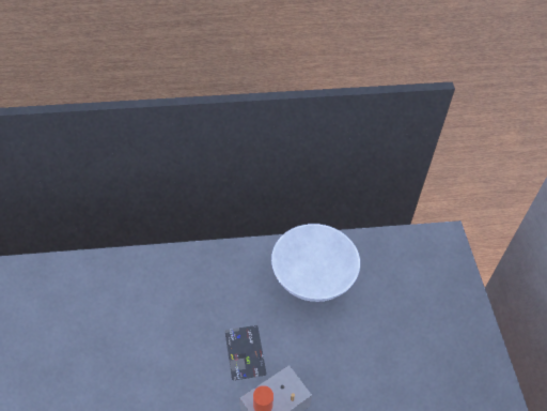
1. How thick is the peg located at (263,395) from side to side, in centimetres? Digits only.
3
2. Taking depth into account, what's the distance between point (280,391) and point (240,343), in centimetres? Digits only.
12
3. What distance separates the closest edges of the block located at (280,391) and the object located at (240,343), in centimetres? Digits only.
2
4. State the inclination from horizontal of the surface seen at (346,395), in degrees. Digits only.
0
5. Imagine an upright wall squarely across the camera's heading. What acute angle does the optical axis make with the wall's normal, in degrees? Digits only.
52
